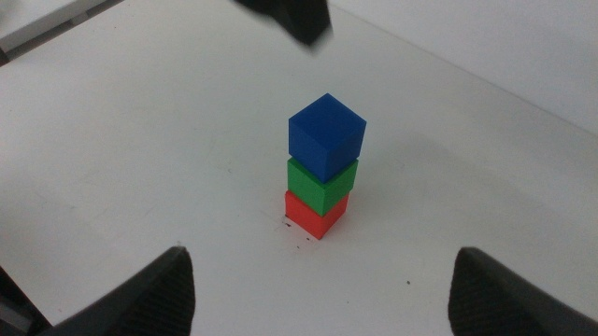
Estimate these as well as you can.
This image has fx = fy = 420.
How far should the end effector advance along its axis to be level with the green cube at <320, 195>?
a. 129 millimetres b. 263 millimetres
b.
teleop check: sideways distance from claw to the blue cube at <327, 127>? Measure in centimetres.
Right 1.8 centimetres
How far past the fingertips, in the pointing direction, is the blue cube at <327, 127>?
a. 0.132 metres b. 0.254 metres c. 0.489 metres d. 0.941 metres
b.
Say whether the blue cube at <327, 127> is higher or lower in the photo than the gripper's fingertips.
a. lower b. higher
b.
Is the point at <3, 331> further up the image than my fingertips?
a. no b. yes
a.
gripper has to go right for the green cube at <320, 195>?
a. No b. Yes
b.
